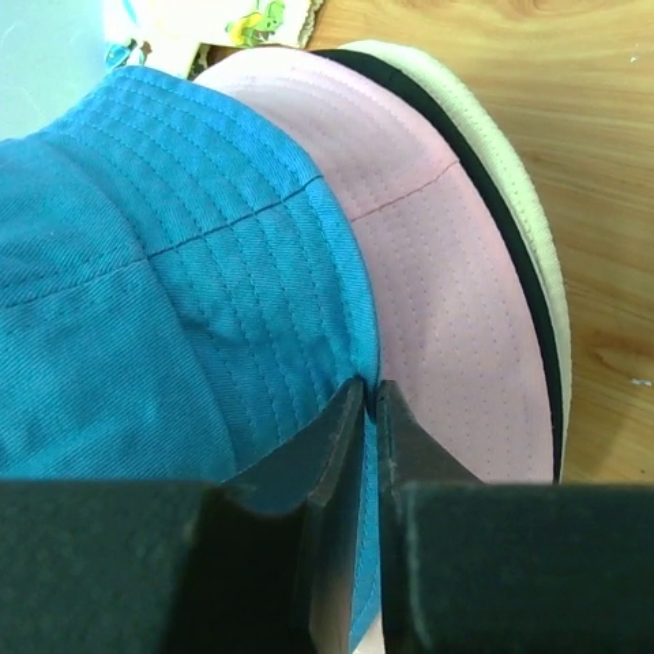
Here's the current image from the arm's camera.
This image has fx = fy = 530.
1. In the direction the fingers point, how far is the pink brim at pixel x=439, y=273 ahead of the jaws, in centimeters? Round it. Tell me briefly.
4 cm or so.
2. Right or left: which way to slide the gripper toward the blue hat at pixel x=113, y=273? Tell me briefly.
Confirmed: left.
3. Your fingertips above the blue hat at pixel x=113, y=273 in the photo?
No.
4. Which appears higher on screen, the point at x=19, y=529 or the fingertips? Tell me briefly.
In the image, the fingertips appear higher than the point at x=19, y=529.
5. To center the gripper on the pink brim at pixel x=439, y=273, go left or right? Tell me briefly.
Looks like right.
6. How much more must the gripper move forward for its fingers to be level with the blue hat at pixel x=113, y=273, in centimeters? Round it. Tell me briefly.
1 cm or so.
